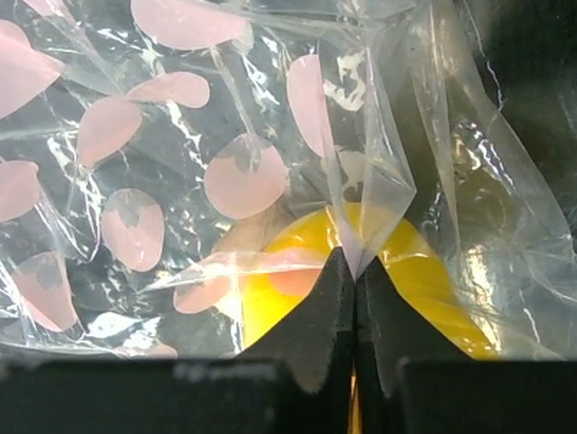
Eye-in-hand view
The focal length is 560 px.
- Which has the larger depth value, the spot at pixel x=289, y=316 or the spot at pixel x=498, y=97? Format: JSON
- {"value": "spot at pixel x=498, y=97"}
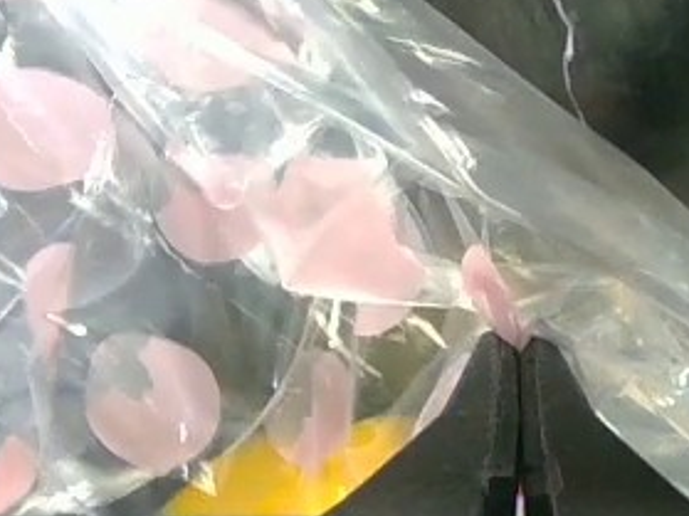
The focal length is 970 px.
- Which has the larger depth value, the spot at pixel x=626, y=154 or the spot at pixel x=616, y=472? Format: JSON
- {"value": "spot at pixel x=626, y=154"}
